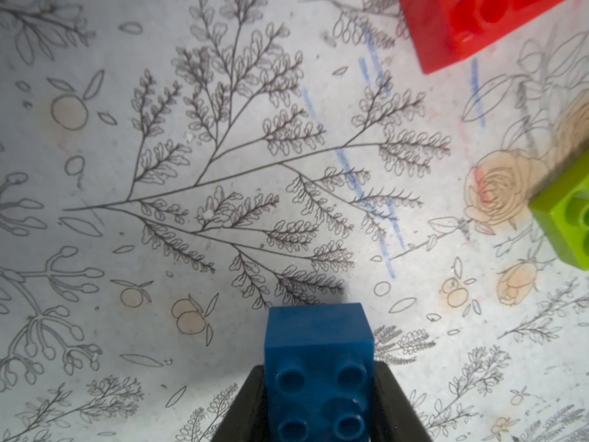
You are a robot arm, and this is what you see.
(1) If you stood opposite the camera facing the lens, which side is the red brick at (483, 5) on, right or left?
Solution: left
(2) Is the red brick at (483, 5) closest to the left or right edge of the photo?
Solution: right
